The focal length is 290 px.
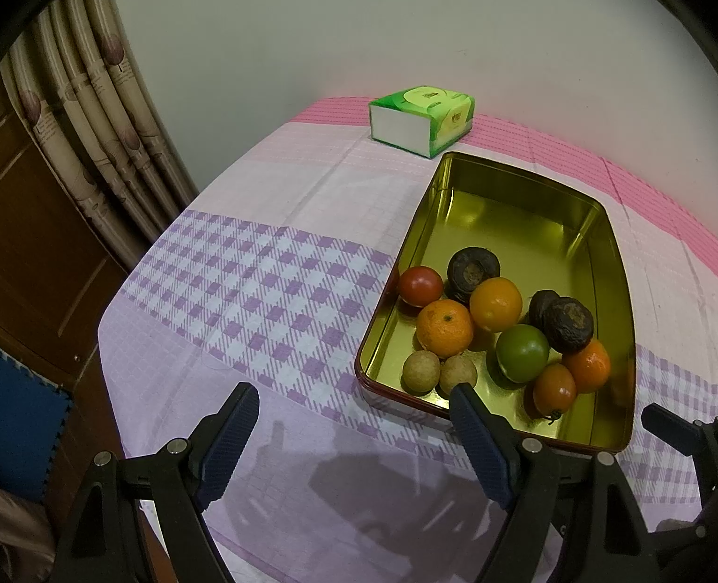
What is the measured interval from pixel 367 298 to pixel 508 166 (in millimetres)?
190

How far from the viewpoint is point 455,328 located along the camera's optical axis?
169 mm

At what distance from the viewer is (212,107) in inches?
24.57

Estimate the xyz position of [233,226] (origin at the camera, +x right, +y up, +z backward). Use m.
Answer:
(-0.135, 0.072, -0.288)

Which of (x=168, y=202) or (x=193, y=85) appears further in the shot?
(x=168, y=202)

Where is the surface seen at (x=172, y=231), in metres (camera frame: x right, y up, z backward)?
(-0.231, 0.079, -0.300)

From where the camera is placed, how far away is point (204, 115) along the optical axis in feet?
2.167

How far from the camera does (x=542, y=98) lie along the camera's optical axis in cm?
33.7

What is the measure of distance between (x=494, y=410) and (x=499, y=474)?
11.3 cm

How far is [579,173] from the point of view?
31.6 centimetres

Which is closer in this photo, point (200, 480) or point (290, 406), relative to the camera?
point (200, 480)

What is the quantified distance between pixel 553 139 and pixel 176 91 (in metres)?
0.986

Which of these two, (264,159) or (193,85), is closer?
(264,159)

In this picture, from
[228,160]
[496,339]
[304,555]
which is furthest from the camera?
[228,160]

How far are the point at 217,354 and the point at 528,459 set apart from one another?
0.213 m

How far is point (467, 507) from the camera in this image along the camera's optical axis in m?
0.129

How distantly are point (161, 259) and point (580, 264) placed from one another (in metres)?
0.445

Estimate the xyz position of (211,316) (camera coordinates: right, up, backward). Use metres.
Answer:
(-0.125, -0.020, -0.223)

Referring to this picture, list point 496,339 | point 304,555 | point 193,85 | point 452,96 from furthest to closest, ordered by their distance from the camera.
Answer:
1. point 193,85
2. point 452,96
3. point 496,339
4. point 304,555

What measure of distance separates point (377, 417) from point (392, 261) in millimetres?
126

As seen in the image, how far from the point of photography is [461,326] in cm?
16.9

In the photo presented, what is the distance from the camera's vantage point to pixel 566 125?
1.140 feet

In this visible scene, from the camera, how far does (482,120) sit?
1.340ft
